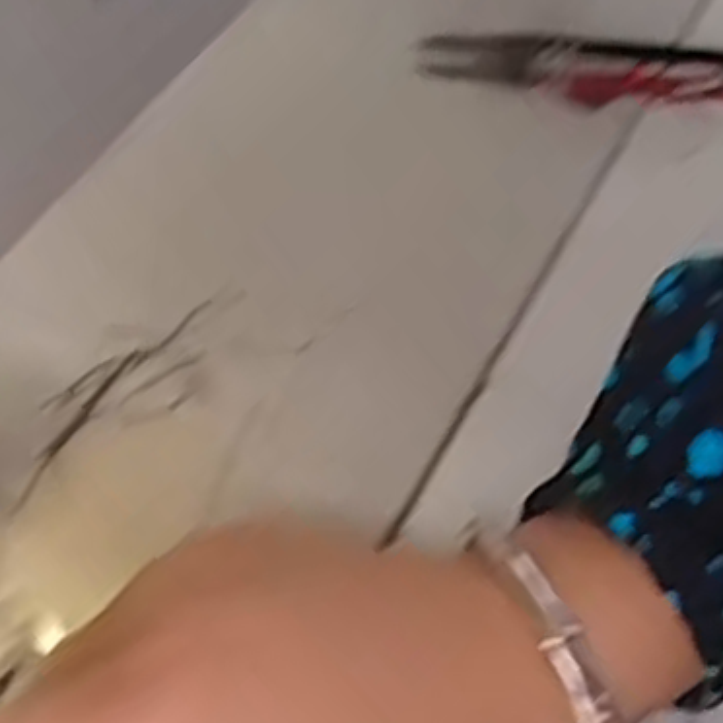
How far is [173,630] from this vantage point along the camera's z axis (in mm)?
231

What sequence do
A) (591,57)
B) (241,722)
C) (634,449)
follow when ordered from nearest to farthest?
1. (241,722)
2. (634,449)
3. (591,57)

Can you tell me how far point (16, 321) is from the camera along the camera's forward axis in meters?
0.367

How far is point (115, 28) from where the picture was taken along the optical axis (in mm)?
197

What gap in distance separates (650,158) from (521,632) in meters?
0.189

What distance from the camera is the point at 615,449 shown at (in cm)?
28.1

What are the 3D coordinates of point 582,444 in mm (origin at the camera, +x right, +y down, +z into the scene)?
(51, 19, 289)

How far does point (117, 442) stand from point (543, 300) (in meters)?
0.127

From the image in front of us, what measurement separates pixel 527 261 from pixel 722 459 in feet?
0.409

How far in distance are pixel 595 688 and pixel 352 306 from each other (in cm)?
15.3

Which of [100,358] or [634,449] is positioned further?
[100,358]

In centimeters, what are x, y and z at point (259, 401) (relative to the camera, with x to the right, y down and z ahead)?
(-2.9, 1.1, 35.9)

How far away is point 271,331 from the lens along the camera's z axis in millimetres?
367

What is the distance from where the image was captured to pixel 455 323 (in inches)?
14.33

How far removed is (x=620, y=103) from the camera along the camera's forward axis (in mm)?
397

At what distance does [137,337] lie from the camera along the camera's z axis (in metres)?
0.366

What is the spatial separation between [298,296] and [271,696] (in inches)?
6.43

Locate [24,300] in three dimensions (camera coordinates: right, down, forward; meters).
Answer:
(-0.097, -0.018, 0.371)

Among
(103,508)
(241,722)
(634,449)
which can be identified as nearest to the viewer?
(241,722)

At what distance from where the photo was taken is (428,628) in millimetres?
246

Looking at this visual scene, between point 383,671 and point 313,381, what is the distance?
13.8 centimetres

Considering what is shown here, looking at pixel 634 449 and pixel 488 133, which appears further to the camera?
pixel 488 133

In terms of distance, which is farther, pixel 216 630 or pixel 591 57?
pixel 591 57
